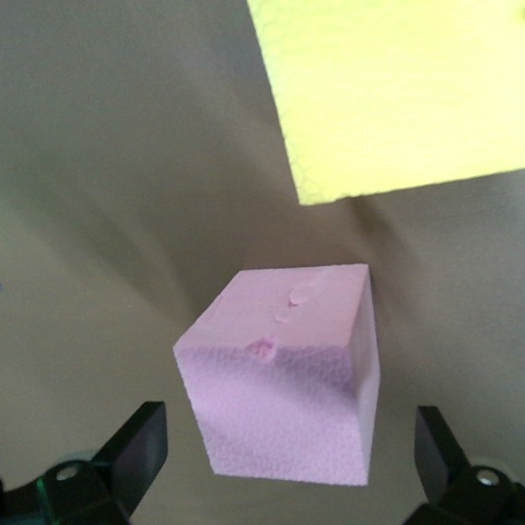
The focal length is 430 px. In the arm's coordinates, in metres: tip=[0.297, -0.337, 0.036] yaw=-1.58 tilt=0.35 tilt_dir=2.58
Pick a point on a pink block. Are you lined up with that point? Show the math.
Pink block: at (277, 361)
Going straight down, the gripper lands at: (291, 427)
Offset right in the picture ≈ 0.002 m
Offset up in the picture ≈ 0.041 m
Picture right, in the arm's axes = (cos(yaw), sin(yaw)) = (cos(-1.58), sin(-1.58)) = (-0.009, -1.000)
Picture up, in the arm's axes = (-sin(yaw), cos(yaw)) = (1.000, -0.009)
Move = offset right · picture right + offset up · picture up = 0.002 · (-0.009, -1.000) + 0.041 · (1.000, -0.009) = (0.041, -0.002) m
New position = tip + move = (0.297, -0.337) + (0.041, -0.002) = (0.338, -0.339) m
Length of the move = √(0.041² + (-0.002)²) = 0.041 m
Lined up (within 0.02 m)? 0.041 ≥ 0.02, so no
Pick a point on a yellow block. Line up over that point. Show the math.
Yellow block: at (400, 93)
Going straight down, the gripper lands at: (291, 427)
Offset right in the picture ≈ 0.036 m
Offset up in the picture ≈ 0.119 m
Picture right, in the arm's axes = (cos(yaw), sin(yaw)) = (cos(-1.58), sin(-1.58)) = (-0.009, -1.000)
Picture up, in the arm's axes = (-sin(yaw), cos(yaw)) = (1.000, -0.009)
Move = offset right · picture right + offset up · picture up = 0.036 · (-0.009, -1.000) + 0.119 · (1.000, -0.009) = (0.119, -0.037) m
New position = tip + move = (0.297, -0.337) + (0.119, -0.037) = (0.416, -0.374) m
Length of the move = √(0.119² + (-0.037)²) = 0.125 m
Already lined up (within 0.02 m)? 0.125 ≥ 0.02, so no
